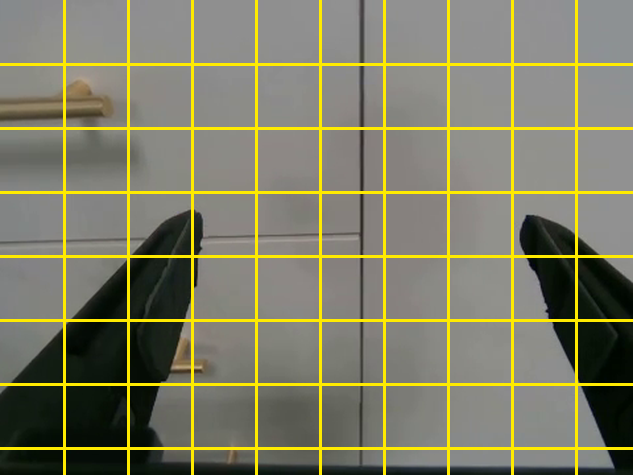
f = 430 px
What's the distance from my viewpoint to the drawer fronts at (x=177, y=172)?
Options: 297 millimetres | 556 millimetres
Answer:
297 millimetres
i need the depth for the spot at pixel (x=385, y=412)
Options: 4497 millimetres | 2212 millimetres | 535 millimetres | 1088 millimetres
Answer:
535 millimetres
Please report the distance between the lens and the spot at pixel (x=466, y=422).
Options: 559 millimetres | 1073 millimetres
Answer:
559 millimetres
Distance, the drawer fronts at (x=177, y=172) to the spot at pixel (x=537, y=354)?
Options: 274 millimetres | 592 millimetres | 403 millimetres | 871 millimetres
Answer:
403 millimetres
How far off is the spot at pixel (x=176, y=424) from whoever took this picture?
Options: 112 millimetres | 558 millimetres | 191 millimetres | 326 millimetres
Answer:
558 millimetres
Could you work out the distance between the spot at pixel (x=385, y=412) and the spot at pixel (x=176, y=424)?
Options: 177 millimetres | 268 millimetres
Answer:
268 millimetres
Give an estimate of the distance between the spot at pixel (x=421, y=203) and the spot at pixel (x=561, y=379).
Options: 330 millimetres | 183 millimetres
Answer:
330 millimetres
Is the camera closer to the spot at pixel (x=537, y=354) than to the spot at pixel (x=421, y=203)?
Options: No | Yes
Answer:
No
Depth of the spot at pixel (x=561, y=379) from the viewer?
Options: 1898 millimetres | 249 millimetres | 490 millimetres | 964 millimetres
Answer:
490 millimetres
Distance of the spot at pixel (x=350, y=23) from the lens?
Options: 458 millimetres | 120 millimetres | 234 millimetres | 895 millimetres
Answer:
234 millimetres
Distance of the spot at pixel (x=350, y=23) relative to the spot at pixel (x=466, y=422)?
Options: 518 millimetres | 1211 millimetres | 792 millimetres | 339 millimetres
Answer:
518 millimetres
